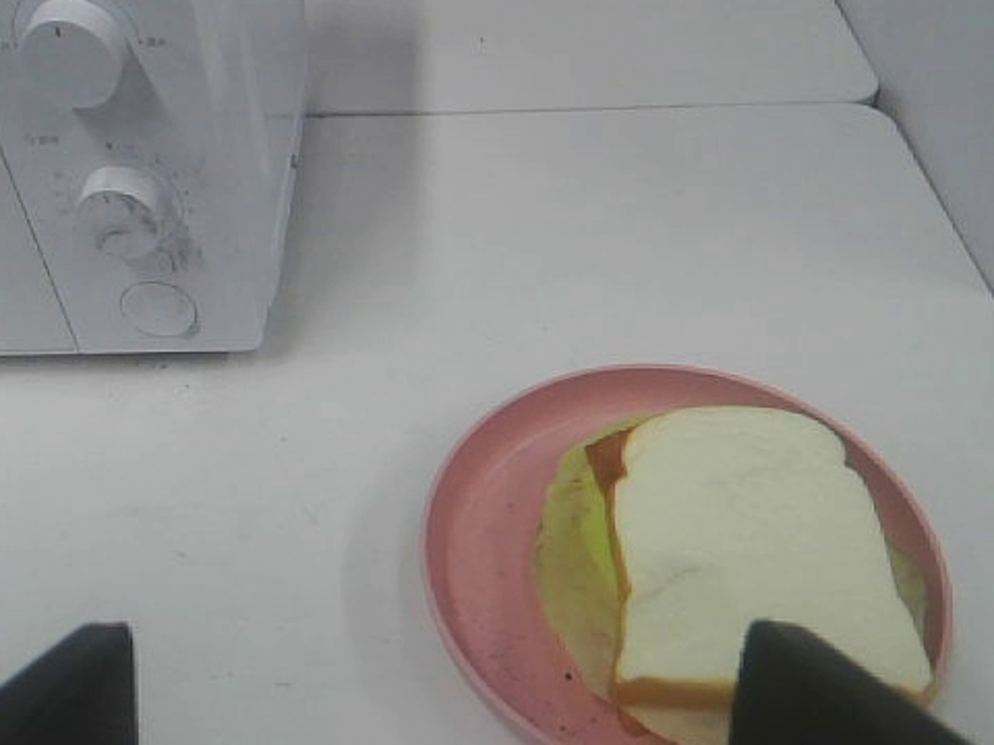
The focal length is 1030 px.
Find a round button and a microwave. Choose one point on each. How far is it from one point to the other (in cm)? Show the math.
Round button: pixel (154, 307), depth ≈ 50.3 cm
Microwave: pixel (34, 162), depth ≈ 44.2 cm
Difference across the image ≈ 6.4 cm
Depth difference = 50.3 − 44.2 = 6.1 cm
Total distance = √(difference across the image² + depth difference²) = √(6.4² + 6.1²) = 8.8 cm
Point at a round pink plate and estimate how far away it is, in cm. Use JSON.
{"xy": [489, 489], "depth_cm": 47.0}
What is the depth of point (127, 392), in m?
0.533
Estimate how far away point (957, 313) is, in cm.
56.2
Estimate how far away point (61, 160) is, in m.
0.441
